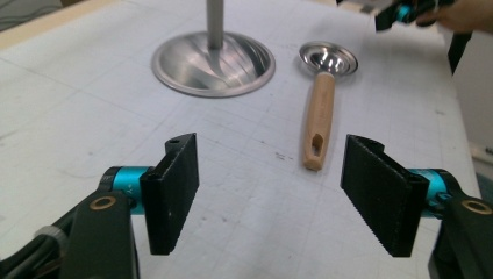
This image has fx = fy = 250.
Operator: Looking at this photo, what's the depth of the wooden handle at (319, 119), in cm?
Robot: It's about 23.4 centimeters away.
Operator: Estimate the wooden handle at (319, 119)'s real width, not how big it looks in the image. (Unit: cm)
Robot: Approximately 2.1 centimeters.
